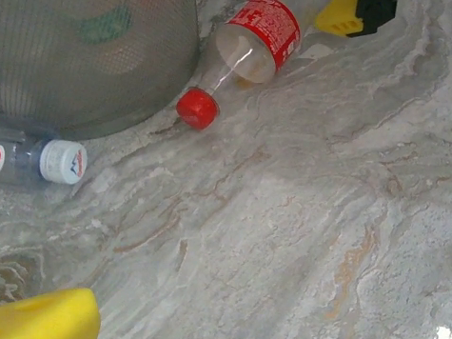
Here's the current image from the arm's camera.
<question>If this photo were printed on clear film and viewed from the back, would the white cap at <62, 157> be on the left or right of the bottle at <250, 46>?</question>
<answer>Right</answer>
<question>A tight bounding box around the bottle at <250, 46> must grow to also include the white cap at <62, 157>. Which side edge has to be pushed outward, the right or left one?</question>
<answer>Left</answer>
